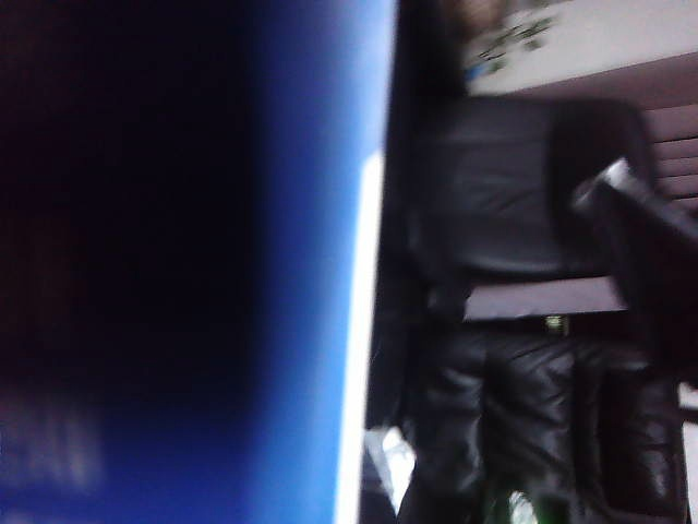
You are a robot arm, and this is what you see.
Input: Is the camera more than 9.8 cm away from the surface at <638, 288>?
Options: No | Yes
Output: Yes
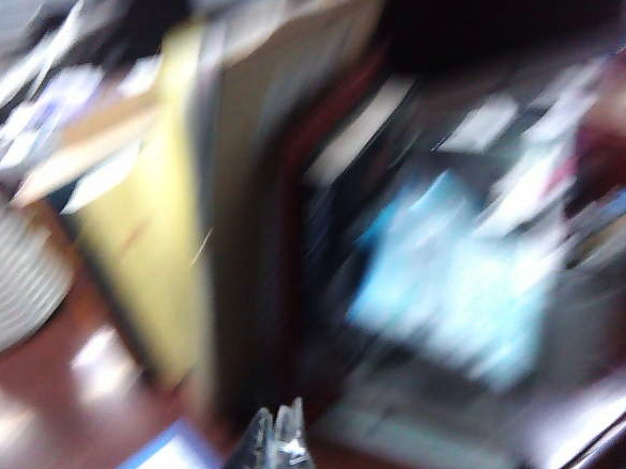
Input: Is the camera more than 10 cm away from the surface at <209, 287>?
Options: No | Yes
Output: Yes
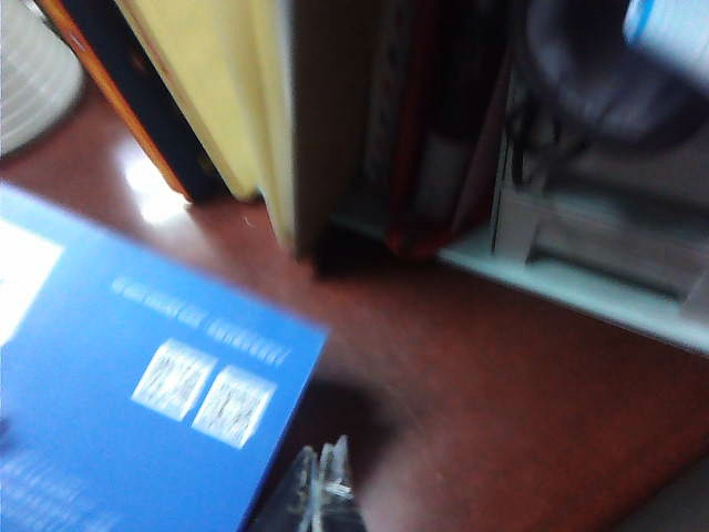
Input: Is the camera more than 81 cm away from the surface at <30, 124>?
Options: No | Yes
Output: No
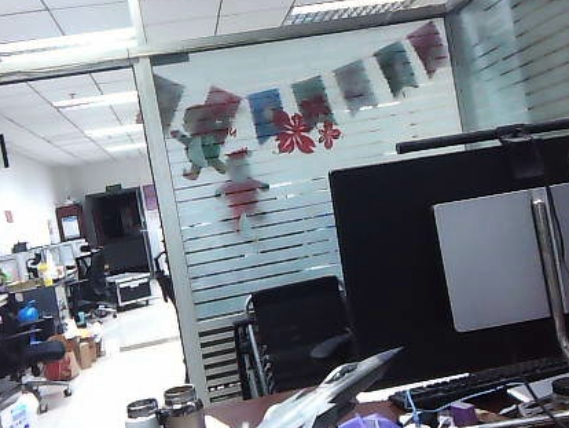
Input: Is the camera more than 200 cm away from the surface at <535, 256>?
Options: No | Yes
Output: No
